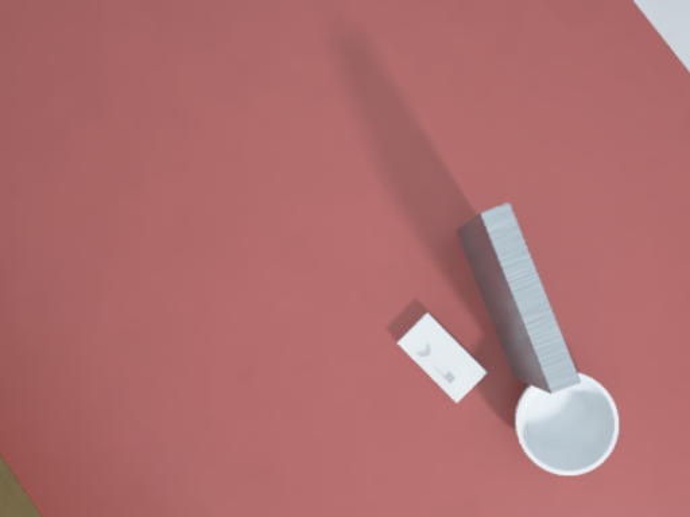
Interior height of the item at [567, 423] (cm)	4
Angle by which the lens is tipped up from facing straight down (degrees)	4
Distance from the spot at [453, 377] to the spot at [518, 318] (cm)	14
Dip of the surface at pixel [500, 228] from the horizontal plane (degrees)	0
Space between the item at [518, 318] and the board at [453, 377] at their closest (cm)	3
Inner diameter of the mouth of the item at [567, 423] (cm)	9
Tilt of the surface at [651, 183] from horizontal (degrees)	0
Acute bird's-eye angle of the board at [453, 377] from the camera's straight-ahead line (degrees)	40
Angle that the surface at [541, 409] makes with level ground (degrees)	0
